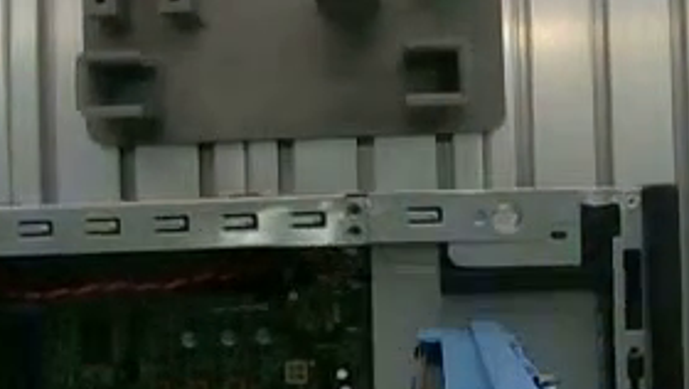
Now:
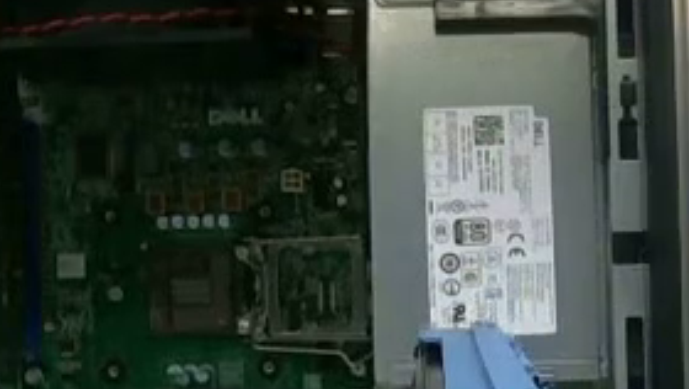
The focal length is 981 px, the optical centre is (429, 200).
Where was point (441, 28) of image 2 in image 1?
[447, 286]
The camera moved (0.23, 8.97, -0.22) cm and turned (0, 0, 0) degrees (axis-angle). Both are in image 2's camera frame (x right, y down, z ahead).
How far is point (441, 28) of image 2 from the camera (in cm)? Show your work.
Match in image 1: (447, 286)
Lens distortion: small
Without the rotation = (447, 286) rotated by (0, 0, 0) degrees = (447, 286)
Shift in y = 286 - 28 = 258 px
Pixels from centre = 286 - 200 = 86 px
Depth = (focal length × move down - pixels from centre × move ahead) / shift = (981 × 8.97 - 86 × (-0.22)) / 258 = (8799.57 - (-18.92)) / 258 = 8818.49 / 258 = 34.2 cm
